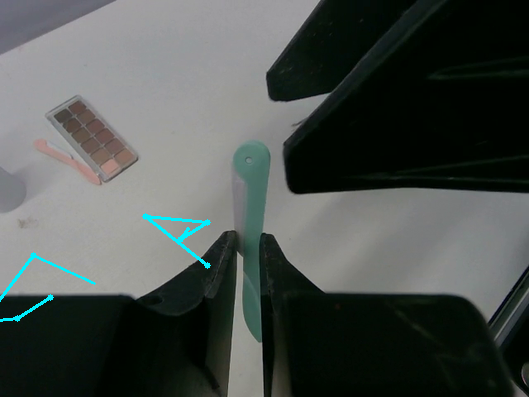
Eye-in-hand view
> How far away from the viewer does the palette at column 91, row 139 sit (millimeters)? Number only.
410
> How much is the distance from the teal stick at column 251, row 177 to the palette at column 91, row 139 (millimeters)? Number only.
358
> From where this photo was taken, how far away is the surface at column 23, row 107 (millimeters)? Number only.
426
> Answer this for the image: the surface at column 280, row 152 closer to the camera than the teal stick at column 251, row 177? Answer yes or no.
No
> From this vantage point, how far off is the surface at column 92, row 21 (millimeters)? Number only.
495
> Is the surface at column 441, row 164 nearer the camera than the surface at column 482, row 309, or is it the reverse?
surface at column 441, row 164
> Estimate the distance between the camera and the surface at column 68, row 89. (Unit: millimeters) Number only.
443
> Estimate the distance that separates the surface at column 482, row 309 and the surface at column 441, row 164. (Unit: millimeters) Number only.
386
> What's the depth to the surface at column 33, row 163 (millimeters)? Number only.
396
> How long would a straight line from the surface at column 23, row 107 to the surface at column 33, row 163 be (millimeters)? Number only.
91
